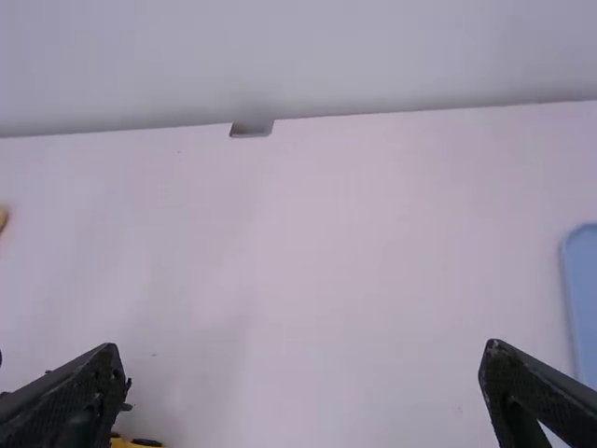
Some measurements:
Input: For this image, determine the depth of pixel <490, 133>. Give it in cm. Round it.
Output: approximately 43 centimetres
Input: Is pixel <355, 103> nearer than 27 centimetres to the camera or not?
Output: no
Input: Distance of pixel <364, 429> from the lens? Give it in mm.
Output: approximately 309 millimetres
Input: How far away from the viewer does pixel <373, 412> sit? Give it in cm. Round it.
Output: approximately 31 centimetres
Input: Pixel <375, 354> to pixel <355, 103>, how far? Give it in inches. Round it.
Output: approximately 13 inches
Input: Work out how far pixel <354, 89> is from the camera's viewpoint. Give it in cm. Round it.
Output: approximately 49 centimetres
